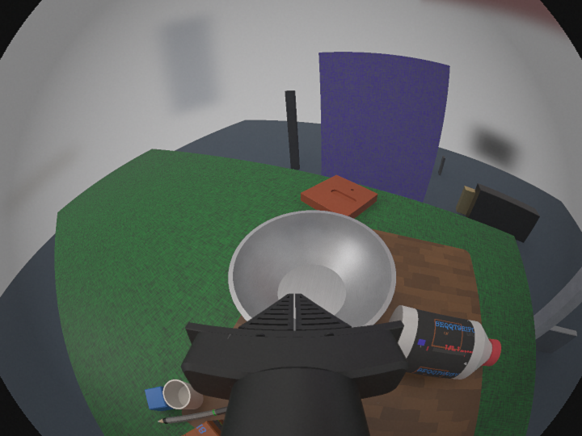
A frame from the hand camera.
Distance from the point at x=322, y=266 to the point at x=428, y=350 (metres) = 0.169
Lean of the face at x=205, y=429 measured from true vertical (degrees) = 89
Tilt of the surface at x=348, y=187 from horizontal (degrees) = 1
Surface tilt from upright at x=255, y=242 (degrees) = 16
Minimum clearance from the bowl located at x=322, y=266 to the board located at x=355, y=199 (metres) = 0.057
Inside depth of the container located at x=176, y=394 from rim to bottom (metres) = 0.026
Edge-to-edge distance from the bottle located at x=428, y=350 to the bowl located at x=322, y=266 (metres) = 0.014
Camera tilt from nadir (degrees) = 51
